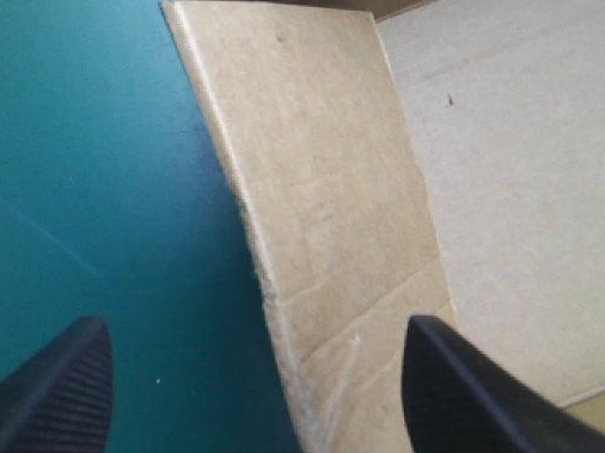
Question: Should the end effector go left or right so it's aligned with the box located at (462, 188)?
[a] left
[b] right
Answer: b

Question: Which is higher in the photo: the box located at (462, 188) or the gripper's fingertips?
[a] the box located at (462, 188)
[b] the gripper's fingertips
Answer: a

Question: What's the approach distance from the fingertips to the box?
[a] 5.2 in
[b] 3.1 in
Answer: a

